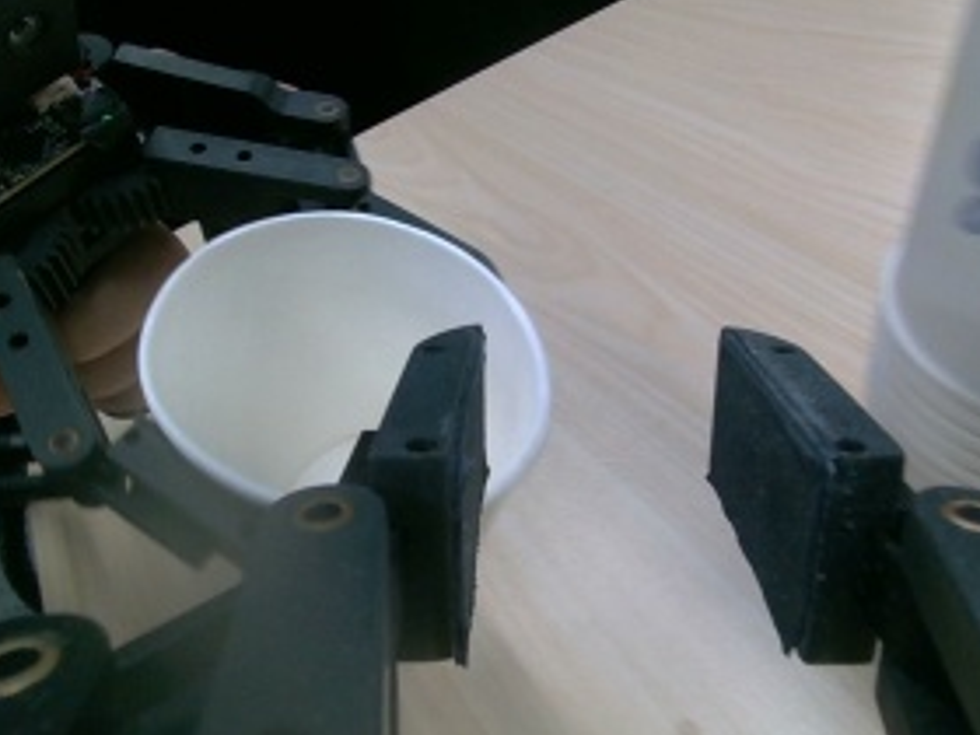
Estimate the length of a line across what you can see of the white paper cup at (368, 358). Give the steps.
True size: about 7.1 cm
Edges: (141, 358), (544, 358)
Size in the image = 544 - 141 = 403 px
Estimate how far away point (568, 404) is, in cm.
29.1
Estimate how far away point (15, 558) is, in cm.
31.4
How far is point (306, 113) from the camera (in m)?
0.190
